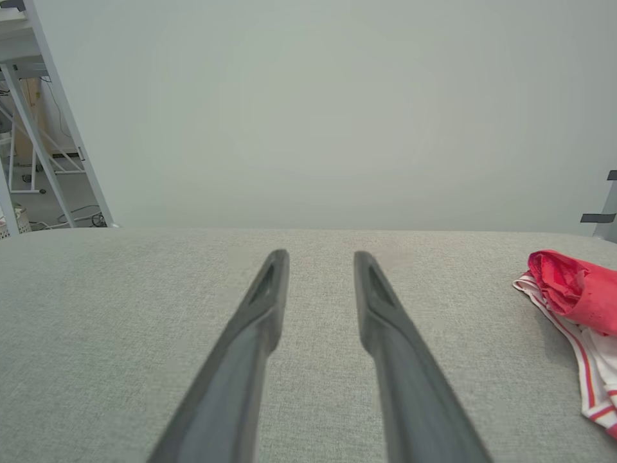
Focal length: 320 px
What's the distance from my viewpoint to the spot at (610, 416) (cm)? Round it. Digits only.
20
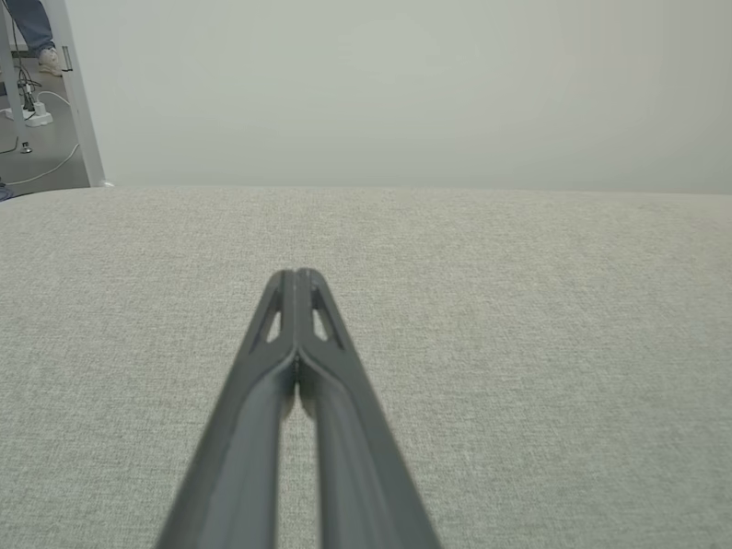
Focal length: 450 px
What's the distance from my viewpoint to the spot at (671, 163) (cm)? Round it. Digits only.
79
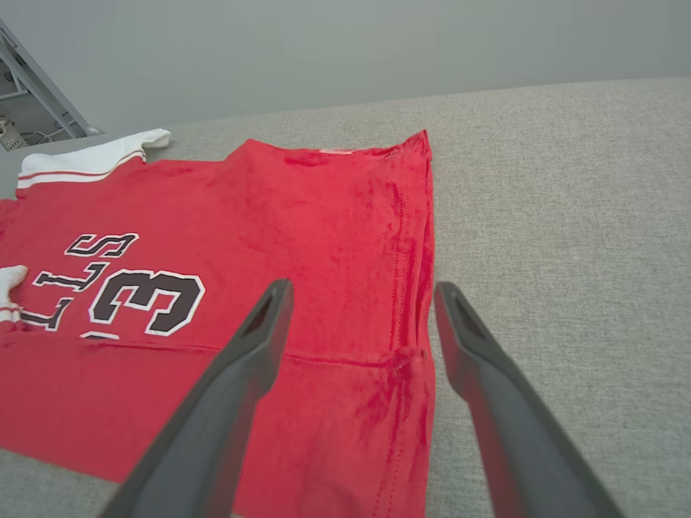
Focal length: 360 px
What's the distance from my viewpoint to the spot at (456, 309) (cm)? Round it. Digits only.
9
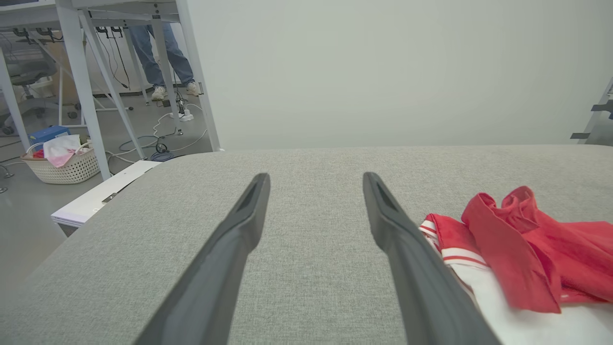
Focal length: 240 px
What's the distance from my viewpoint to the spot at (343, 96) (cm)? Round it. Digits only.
68
